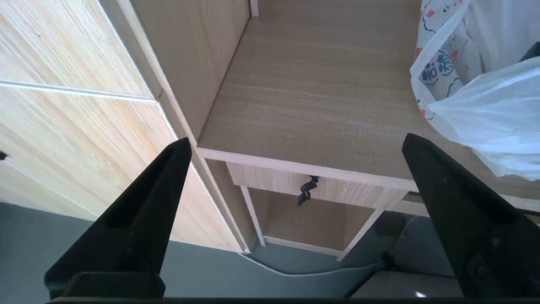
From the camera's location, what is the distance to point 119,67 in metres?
0.26

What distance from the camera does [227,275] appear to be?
0.98 meters

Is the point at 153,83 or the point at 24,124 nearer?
the point at 153,83

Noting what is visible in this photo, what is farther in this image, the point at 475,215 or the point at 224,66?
the point at 224,66

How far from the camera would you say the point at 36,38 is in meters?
0.25

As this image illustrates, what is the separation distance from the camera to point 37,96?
1.065ft

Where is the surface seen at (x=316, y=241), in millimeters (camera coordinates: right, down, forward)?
(158, 270, 907)

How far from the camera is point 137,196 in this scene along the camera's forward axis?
9.5 centimetres

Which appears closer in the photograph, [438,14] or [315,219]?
[438,14]

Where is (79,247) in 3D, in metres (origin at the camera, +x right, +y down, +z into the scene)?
(-0.052, 0.024, 0.075)

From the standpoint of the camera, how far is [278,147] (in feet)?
1.28

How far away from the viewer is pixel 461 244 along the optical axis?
0.09m

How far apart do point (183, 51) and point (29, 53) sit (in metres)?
0.15

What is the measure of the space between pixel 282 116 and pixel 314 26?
0.24 metres

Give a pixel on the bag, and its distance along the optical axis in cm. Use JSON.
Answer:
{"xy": [481, 84], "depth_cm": 28.5}

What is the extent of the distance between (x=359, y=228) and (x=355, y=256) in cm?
37.6

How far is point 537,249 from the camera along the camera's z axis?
0.07m

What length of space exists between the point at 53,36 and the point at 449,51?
0.52m
